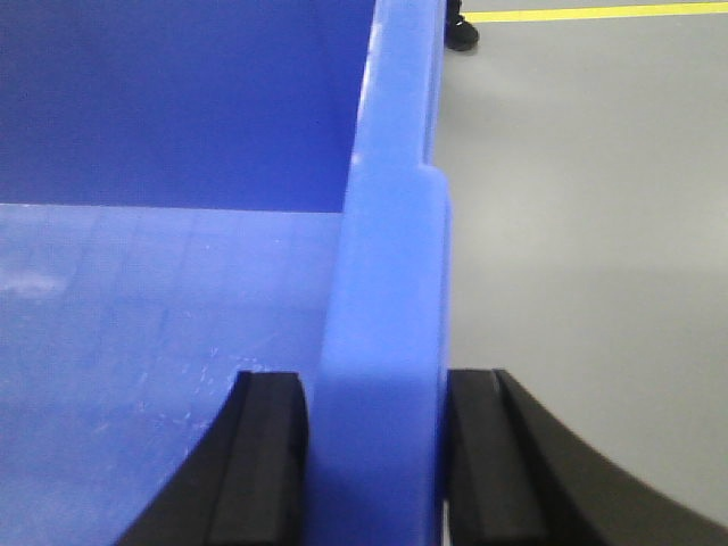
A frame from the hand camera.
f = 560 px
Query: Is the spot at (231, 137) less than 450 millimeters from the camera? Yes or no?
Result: yes
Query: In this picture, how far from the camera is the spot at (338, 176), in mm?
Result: Around 264 millimeters.
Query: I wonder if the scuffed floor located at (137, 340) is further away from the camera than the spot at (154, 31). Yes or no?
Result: yes
